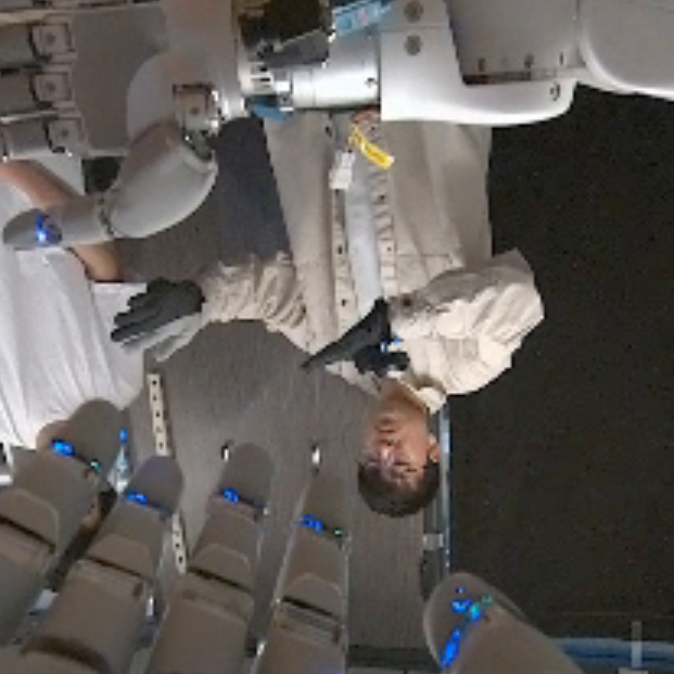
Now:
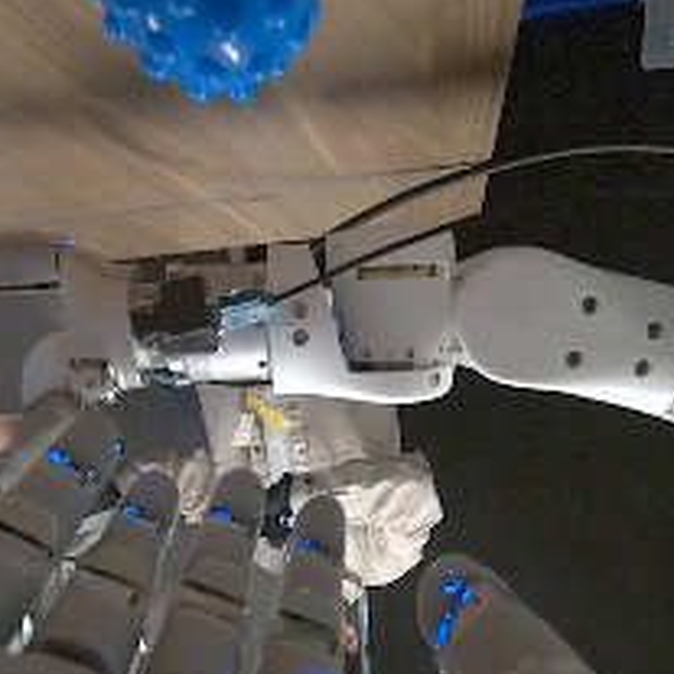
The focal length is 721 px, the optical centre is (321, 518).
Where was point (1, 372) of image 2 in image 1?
[106, 102]
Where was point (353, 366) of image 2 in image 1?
[467, 78]
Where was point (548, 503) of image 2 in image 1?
[647, 310]
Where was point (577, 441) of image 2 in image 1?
out of view
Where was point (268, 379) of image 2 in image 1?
[375, 102]
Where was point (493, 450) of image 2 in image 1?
[591, 253]
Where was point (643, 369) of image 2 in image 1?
out of view
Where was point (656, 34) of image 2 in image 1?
out of view
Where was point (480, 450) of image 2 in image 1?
[576, 253]
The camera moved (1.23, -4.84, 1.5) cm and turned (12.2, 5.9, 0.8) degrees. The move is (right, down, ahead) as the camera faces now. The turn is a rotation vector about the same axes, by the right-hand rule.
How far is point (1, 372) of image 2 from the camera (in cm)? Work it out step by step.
Same point in image 1: (106, 102)
Lens distortion: small, but non-square pixels can throw off triangulation
Depth by eye: about 41.5 cm
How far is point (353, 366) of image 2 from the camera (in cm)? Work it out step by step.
Same point in image 1: (467, 78)
Lens distortion: small, but non-square pixels can throw off triangulation
Depth by eye: about 41.5 cm
